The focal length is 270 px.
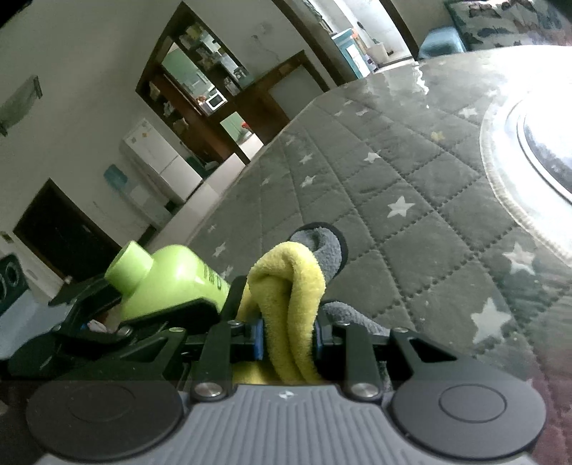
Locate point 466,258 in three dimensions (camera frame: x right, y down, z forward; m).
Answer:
(0.109, 0.006, 0.133)

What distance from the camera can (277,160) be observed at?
44.2cm

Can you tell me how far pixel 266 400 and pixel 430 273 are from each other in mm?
132

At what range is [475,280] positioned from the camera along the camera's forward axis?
121 millimetres

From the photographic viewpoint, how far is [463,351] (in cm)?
10.4

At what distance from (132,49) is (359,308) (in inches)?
168.94

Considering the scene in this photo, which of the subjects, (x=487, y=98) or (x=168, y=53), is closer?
(x=487, y=98)

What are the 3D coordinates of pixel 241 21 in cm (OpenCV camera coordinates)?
(-40.5, -210.1, 177.8)

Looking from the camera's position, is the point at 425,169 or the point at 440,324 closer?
the point at 440,324

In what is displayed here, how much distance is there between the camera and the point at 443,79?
0.291 metres

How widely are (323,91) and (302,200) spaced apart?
2305 millimetres

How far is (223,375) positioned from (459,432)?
58 mm

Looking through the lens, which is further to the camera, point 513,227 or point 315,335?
point 513,227

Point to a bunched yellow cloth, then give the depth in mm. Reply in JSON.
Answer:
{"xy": [289, 286], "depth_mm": 114}

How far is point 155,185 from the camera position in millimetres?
3721

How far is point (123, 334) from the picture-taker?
3.95 inches

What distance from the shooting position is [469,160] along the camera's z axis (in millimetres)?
176

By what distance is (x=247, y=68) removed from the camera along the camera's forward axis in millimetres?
2258
